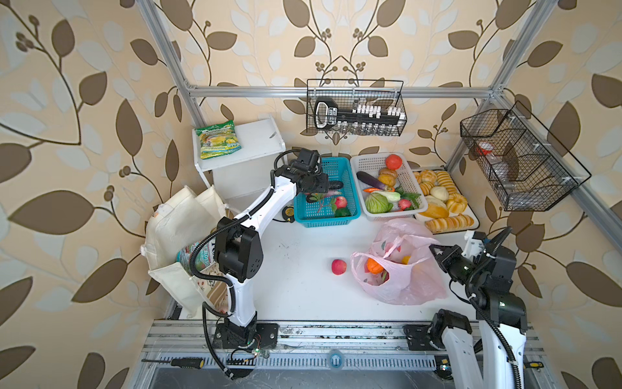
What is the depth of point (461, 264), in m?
0.608
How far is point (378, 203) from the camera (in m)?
0.977
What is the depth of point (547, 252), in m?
0.731
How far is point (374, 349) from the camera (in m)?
0.738
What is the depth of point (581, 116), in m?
0.635
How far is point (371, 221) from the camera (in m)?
1.000
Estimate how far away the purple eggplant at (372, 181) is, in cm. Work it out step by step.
Opposite edges: (356, 172), (388, 190)
True span ≈ 17.9 cm
Apparent span = √((388 - 356)² + (190 - 172)²) = 37 px
Focal length ≈ 240 px
Depth = focal length × true span / apparent span = 240 × 17.9 / 37 = 116.1 cm
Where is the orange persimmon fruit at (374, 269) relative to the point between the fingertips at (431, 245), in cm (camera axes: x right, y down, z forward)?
-15.1, 10.7, 10.4
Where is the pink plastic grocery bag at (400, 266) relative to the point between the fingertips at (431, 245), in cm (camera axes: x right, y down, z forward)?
-10.8, 5.5, -3.8
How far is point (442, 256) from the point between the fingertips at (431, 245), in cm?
10.6
